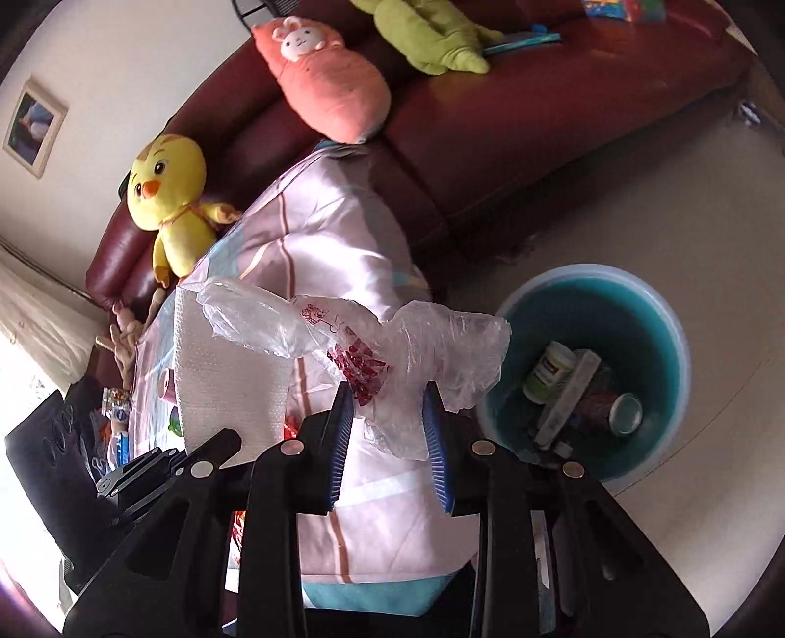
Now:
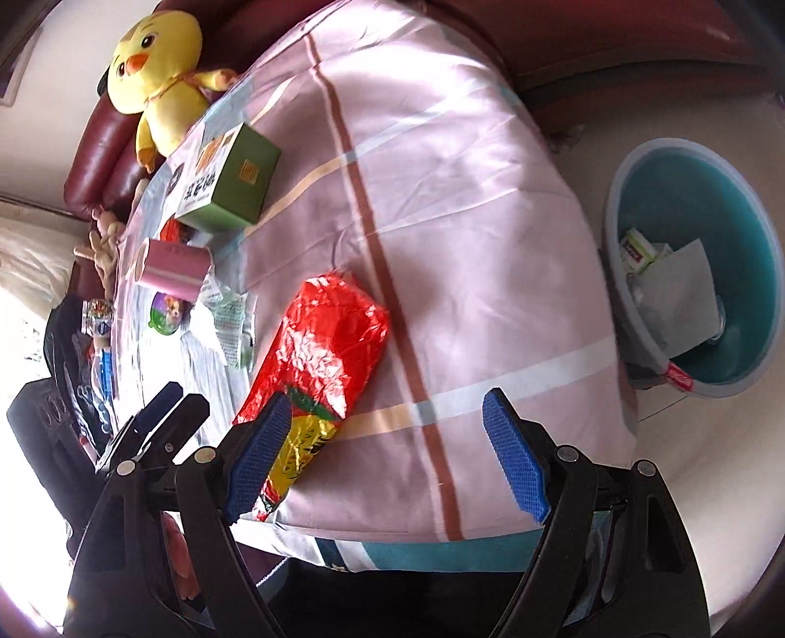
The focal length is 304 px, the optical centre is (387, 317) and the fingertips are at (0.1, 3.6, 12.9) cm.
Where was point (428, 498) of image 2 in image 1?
[333, 554]
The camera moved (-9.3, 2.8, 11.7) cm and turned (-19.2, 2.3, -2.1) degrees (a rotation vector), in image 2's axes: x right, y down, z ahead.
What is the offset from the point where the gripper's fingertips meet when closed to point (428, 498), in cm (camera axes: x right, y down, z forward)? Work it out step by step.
Same point in image 1: (333, 554)
Lens distortion: too large to triangulate
Depth ≈ 15.9 cm
Right of the camera ≈ 2.5 cm
Down from the camera ≈ 11.0 cm
Offset = (right, down, depth) - fingertips = (2.5, 11.0, 15.9) - (0.1, 3.6, 12.9) = (2.4, 7.4, 3.0) cm
Between the fingers? no
